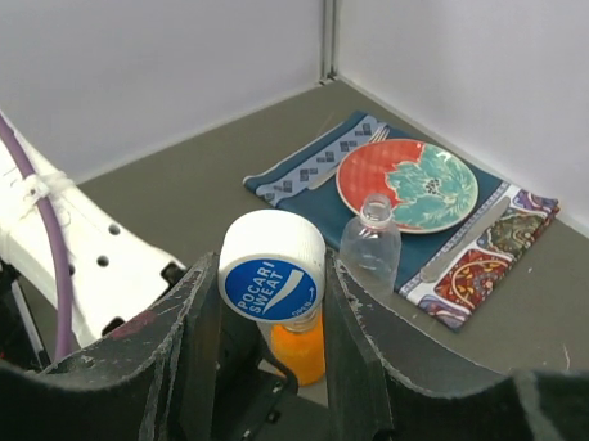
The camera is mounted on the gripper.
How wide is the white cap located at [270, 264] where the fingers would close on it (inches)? about 1.1 in
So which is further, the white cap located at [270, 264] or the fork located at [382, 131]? the fork
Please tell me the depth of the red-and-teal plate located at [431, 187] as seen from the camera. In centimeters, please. about 80.0 cm
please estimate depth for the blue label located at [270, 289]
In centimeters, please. about 13.3 cm
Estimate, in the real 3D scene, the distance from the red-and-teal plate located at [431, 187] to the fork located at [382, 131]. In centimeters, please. about 16.7 cm
